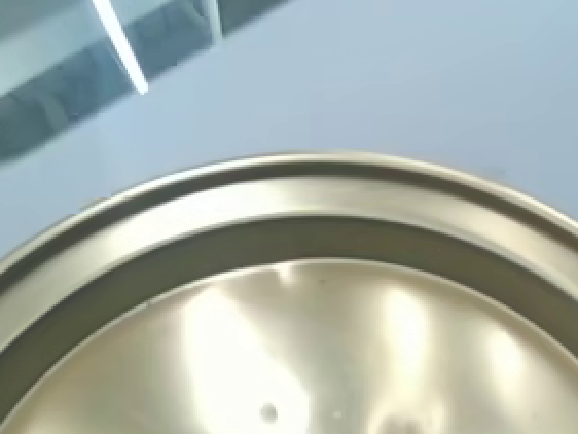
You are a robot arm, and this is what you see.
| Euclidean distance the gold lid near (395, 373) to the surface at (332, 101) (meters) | 0.269 |
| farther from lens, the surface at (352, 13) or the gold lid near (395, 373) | surface at (352, 13) |
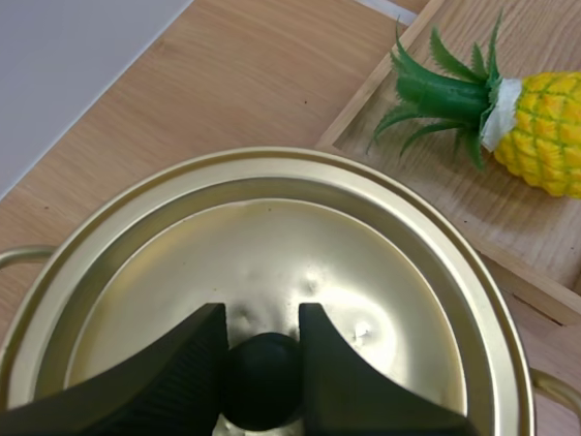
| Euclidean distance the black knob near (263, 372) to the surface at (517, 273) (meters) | 0.142 |
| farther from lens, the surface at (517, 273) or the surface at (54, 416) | surface at (517, 273) |
